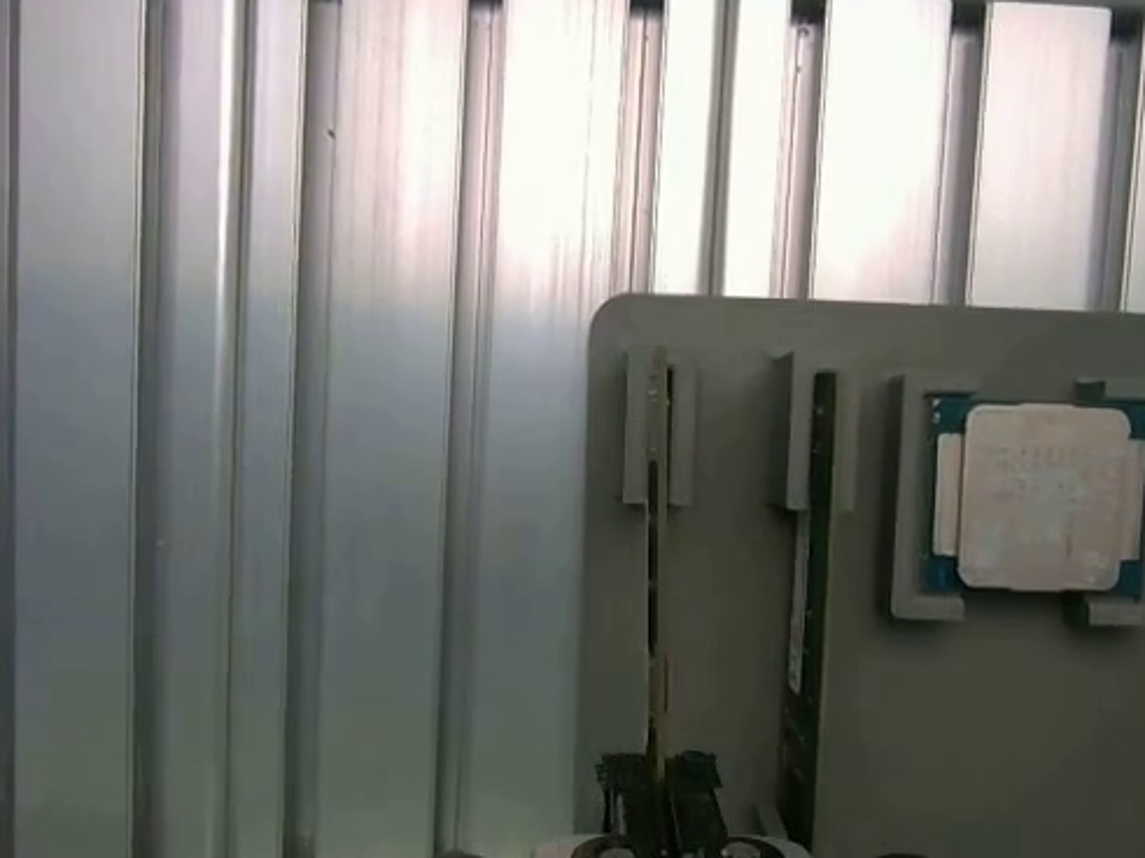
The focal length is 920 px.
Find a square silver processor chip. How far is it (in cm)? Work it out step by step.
Location: (1038, 509)
Opposite edges: (935, 493), (1140, 502)
Span in the image = sqrt((1140 - 935)^2 + (502 - 493)^2) = 205 px
Physical span: about 4.8 cm
Distance = focal length * physical span / span in the image = 920 * 4.8 / 205 = 21.5 cm
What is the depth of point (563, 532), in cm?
23.2
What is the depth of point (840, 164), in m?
0.228
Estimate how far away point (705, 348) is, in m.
0.224
